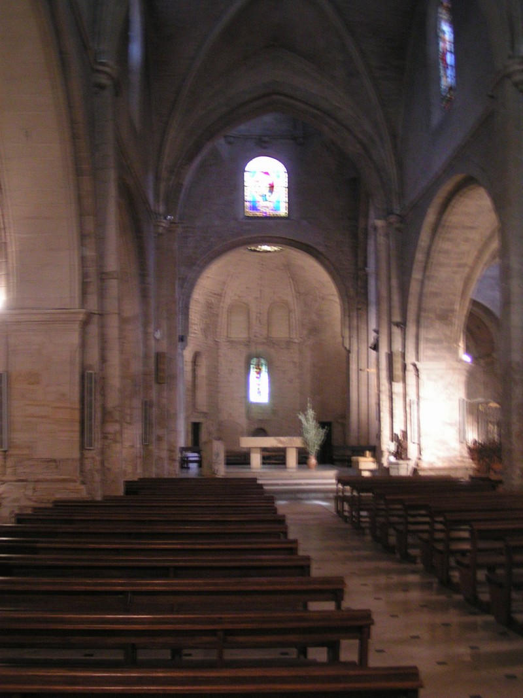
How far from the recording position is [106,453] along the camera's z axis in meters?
11.4

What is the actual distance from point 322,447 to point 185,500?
1956cm

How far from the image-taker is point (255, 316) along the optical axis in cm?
3228

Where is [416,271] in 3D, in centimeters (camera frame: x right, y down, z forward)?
(397, -197, 1828)

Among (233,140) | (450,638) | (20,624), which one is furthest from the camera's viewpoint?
(233,140)

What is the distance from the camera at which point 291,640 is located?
346 cm

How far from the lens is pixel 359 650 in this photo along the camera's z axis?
3.57 meters

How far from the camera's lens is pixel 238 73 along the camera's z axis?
20359 millimetres

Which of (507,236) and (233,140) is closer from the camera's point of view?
(507,236)

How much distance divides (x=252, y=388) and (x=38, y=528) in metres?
25.6

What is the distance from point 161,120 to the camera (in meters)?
19.4

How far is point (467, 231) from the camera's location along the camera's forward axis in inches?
687

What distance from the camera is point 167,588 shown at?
13.7 feet

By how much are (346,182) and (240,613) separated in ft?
83.4

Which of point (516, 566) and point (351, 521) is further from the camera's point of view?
point (351, 521)

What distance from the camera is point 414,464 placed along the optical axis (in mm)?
18172

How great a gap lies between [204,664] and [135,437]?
12.8 meters

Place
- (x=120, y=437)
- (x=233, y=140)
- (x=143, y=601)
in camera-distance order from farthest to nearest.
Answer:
(x=233, y=140), (x=120, y=437), (x=143, y=601)

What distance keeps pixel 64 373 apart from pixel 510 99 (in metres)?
8.41

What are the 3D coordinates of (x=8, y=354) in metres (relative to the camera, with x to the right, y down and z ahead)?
(-3.79, 0.08, 10.72)

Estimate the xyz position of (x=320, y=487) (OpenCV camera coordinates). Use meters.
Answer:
(1.62, 3.83, 19.80)

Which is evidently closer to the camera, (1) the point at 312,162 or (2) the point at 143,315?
(2) the point at 143,315

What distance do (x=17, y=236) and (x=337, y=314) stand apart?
22670 millimetres
